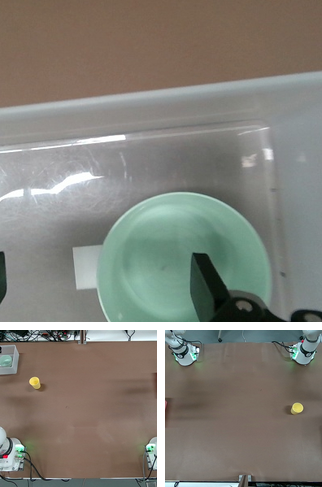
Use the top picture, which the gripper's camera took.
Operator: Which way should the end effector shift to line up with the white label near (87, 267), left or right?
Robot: left
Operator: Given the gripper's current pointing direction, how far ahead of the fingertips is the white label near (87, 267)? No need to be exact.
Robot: about 10 centimetres
